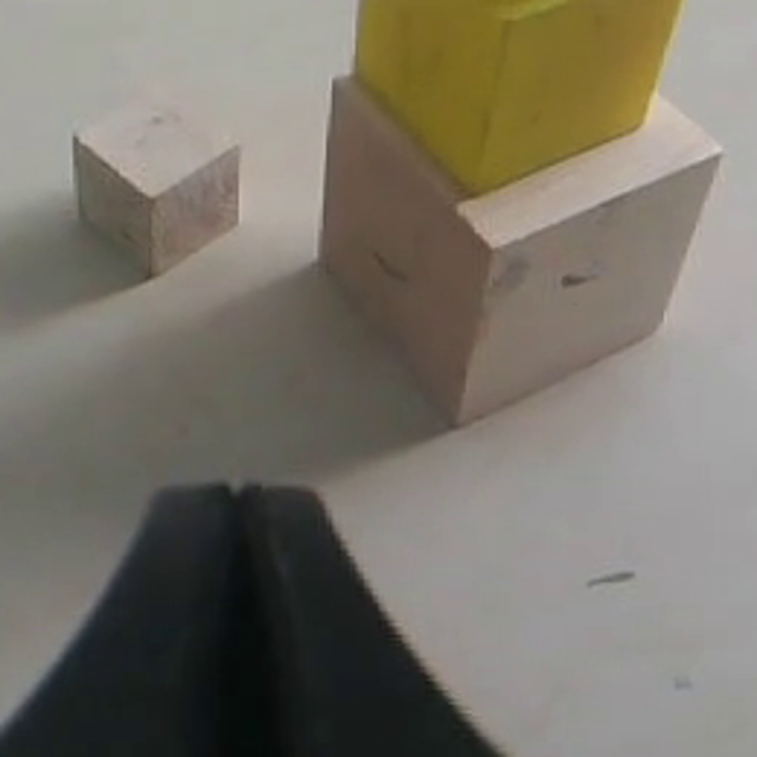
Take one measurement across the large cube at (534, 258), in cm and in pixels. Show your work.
Actual size ~ 11.0 cm
Opposite edges: (322, 244), (679, 268)
Size in the image = sqrt((679 - 322)**2 + (268 - 244)**2) = 358 px
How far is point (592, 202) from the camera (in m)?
0.386
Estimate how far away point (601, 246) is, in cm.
40.2
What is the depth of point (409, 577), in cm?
39.6
